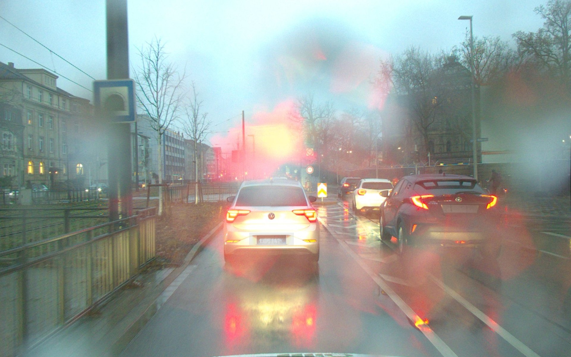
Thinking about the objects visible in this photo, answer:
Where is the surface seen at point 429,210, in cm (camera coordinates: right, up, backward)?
(241, -58, -832)

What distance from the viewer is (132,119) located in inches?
275

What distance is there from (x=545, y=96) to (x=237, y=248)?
128 ft

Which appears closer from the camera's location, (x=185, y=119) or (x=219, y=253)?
(x=185, y=119)

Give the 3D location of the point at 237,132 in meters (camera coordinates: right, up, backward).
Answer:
(-0.82, 0.64, -7.46)

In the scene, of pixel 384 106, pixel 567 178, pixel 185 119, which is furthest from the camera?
pixel 384 106

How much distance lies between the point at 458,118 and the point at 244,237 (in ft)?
13.4

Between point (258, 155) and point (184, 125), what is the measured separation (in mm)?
1384

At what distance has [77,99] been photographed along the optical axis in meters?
6.80

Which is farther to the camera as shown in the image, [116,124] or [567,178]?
[567,178]

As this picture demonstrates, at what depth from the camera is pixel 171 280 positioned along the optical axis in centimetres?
716

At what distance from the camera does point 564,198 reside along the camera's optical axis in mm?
26043

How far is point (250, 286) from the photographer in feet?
25.0

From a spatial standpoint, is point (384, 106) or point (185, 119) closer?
point (185, 119)

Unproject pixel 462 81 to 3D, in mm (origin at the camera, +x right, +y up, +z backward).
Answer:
(2923, 1527, -8147)

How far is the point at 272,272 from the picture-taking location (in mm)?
7705

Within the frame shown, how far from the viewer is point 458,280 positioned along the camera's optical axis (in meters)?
8.05

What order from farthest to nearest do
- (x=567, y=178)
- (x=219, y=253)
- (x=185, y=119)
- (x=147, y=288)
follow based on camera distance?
(x=567, y=178) → (x=219, y=253) → (x=185, y=119) → (x=147, y=288)

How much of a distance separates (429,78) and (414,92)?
19.1 feet

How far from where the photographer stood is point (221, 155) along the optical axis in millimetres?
7375

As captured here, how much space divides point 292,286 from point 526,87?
38.7 metres

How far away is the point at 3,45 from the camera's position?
630 cm

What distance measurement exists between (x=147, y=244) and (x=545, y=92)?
4010cm
